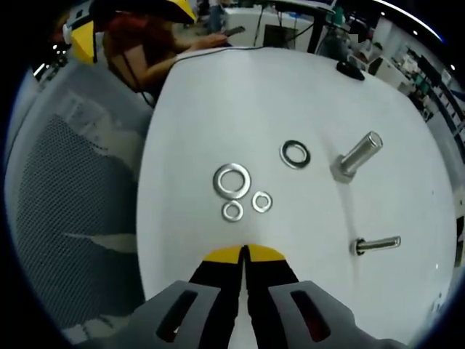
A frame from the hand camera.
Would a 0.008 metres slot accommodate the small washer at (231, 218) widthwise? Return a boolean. False
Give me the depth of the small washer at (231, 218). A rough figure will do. About 5 inches.
